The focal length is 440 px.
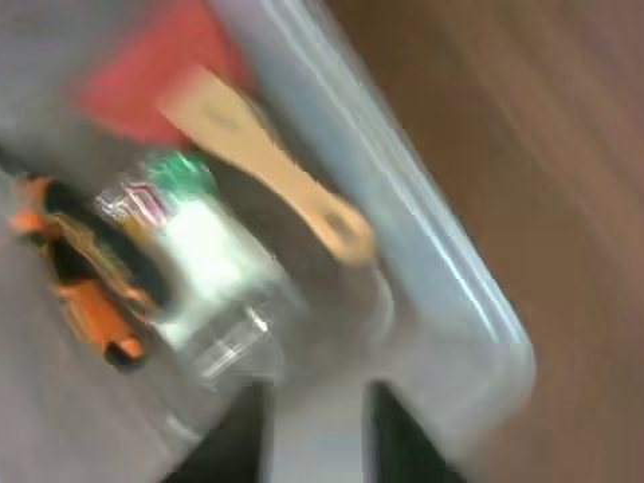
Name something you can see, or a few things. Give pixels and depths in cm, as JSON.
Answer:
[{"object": "scraper", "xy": [176, 67], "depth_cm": 23.8}, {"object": "small box", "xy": [203, 255], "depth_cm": 21.5}]

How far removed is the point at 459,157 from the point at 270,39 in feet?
0.429

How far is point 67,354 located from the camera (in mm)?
244

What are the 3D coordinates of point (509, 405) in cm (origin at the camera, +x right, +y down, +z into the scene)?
(10.7, 9.4, 24.9)

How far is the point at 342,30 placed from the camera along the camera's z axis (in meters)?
0.256

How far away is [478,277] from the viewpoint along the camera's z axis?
0.252m

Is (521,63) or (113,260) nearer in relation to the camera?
(113,260)

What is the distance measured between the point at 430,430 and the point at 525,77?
21.2cm

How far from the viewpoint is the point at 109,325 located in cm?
22.5

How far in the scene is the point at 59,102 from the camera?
24.9 centimetres

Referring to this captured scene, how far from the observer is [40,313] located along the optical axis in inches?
9.63

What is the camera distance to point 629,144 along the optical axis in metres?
0.257

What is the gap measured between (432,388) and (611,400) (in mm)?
103

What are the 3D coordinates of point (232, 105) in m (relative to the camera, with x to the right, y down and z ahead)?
(-0.048, -0.073, 0.231)

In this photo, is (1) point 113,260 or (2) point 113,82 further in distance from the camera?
(2) point 113,82

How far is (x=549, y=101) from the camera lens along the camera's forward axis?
25.7cm

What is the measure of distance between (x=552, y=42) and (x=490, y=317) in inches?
6.56
